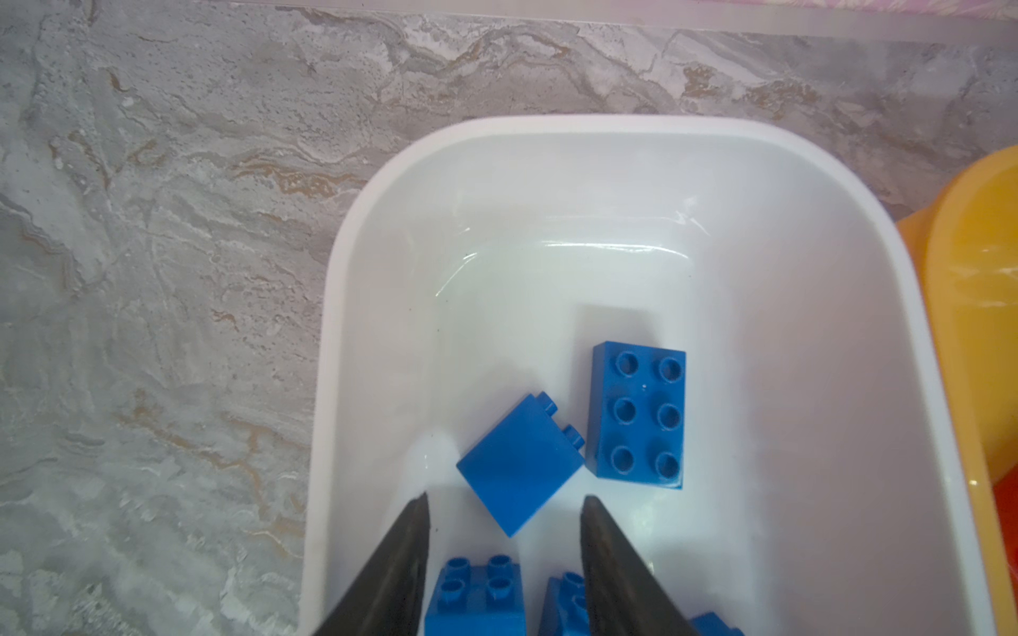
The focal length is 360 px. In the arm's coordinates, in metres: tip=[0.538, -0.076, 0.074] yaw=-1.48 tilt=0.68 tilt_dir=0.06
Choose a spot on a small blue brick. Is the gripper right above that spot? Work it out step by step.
Small blue brick: pixel (475, 603)
Going straight down, the gripper lands at: (498, 481)
Gap right in the image ~ -0.008 m
Gap up in the image ~ -0.033 m
Image right, in the arm's axes = (cos(yaw), sin(yaw)) = (cos(-1.48), sin(-1.48)) = (0.091, -0.996)
Image up, in the arm's axes = (-sin(yaw), cos(yaw)) = (0.996, 0.091)
Move = gap right * image right + gap up * image up = -0.008 * (0.091, -0.996) + (-0.033) * (0.996, 0.091) = (-0.034, 0.005) m
New position = tip + move = (0.538, -0.076) + (-0.034, 0.005) = (0.504, -0.071) m
Length of the move = sqrt((-0.034)**2 + 0.005**2) = 0.034 m
Lined up (within 0.02 m)? 0.034 >= 0.02, so no
